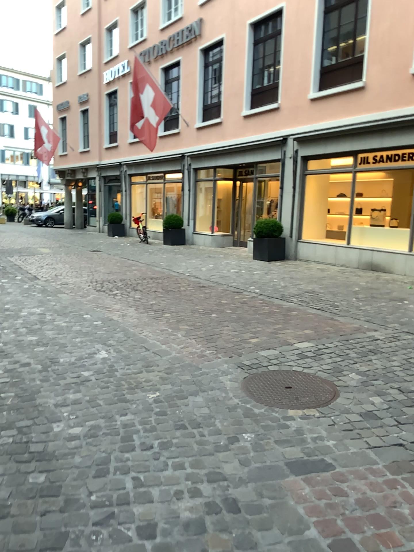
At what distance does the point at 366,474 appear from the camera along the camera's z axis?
2340 mm

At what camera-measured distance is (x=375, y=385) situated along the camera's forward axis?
347 cm

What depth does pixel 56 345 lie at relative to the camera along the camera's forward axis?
4.30 meters

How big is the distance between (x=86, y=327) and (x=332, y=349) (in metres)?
2.56

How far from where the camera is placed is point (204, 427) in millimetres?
2828

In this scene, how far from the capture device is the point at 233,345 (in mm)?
4500

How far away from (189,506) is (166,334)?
2.82 metres

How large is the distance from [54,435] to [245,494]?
1.16 meters

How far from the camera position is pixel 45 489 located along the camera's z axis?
213cm

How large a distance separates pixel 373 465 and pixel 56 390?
2.14 meters

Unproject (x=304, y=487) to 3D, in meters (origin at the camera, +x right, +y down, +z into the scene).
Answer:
(0.48, 1.06, 2.22)

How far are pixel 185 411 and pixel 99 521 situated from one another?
114 centimetres

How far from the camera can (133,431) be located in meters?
2.72

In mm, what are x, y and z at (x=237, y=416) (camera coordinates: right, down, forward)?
(203, 957, 2994)

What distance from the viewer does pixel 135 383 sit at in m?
3.46

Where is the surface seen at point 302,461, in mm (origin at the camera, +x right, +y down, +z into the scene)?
(515, 1029, 2459)

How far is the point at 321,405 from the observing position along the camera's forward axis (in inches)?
124
